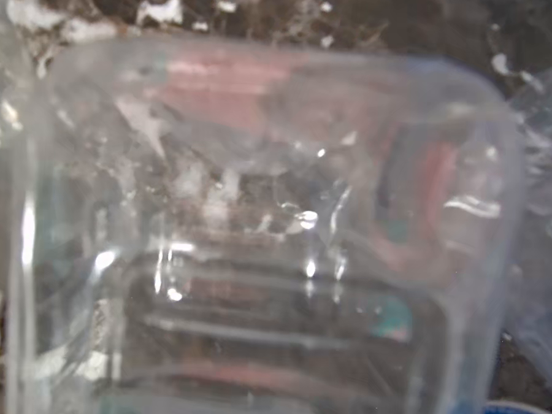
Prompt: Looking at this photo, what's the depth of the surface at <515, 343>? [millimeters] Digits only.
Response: 118

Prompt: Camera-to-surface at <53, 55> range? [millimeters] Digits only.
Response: 96

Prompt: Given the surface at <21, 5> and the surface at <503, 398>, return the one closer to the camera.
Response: surface at <21, 5>

